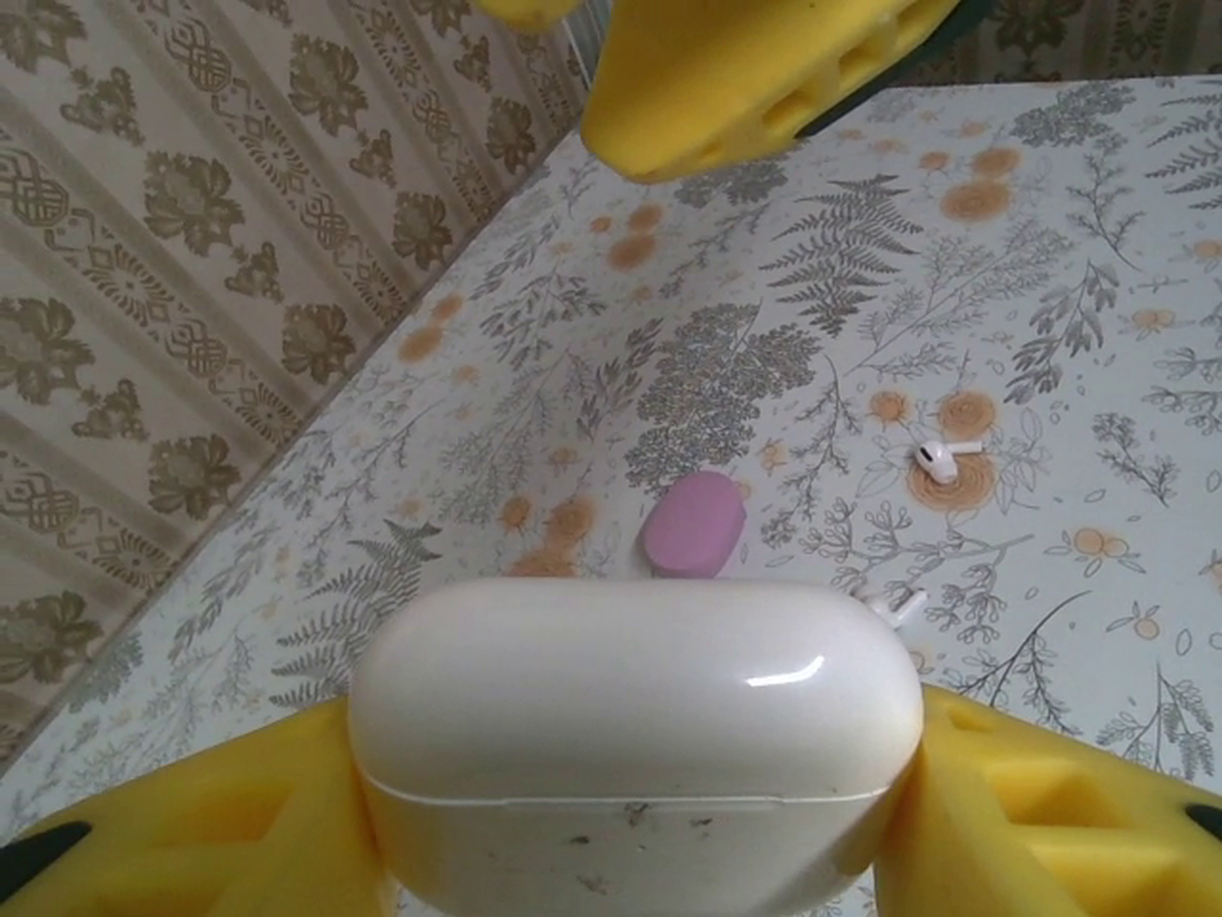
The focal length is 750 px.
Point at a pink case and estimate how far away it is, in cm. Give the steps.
Position in the image: (694, 526)
Endpoints: (655, 506), (734, 545)
Size in the image = √((734 - 655)² + (545 - 506)²) = 88 px
True size ≈ 4.4 cm
Depth = focal length · true size / size in the image = 750 · 4.4 / 88 = 37.5 cm
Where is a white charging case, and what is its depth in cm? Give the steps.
Position in the image: (596, 746)
Endpoints: (352, 747), (915, 747)
Size in the image = 915 - 352 = 563 px
True size ≈ 5.4 cm
Depth = focal length · true size / size in the image = 750 · 5.4 / 563 = 7.2 cm
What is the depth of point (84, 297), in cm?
47.5
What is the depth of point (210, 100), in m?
0.505
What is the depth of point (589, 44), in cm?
75.4
